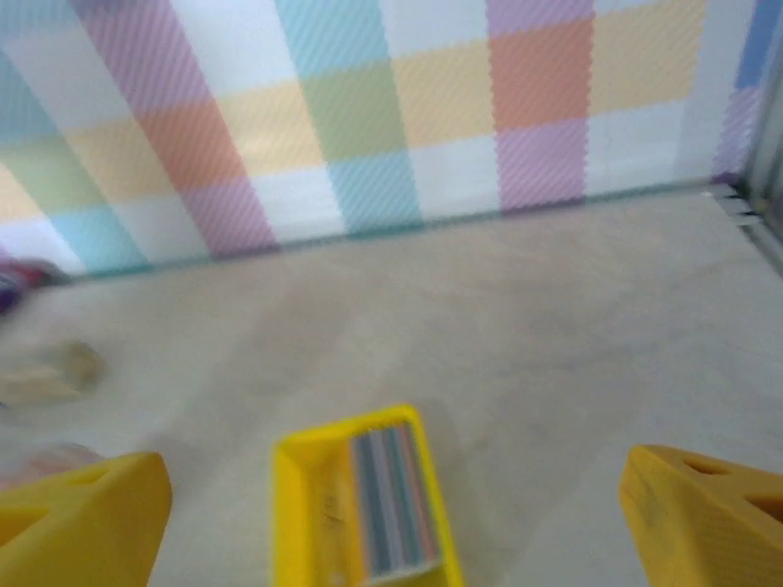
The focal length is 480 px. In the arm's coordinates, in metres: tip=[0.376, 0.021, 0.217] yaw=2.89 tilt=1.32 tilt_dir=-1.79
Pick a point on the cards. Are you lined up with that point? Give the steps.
Cards: pixel (392, 502)
Where the gripper would land, going straight down: below the image
Offset right in the image: about -0.027 m
Offset up in the image: about 0.079 m
Image right, in the arm's axes = (cos(yaw), sin(yaw)) = (cos(2.89), sin(2.89)) = (-0.969, 0.249)
Image up, in the arm's axes = (-sin(yaw), cos(yaw)) = (-0.249, -0.969)
Move = offset right * image right + offset up * image up = -0.027 * (-0.969, 0.249) + 0.079 * (-0.249, -0.969) = (0.006, -0.083) m
Target = tip + move = (0.376, 0.021) + (0.006, -0.083) = (0.382, -0.062) m
Length of the move = sqrt(0.006^2 + (-0.083)^2) = 0.083 m
Lined up (within 0.02 m)? 0.083 >= 0.02, so no
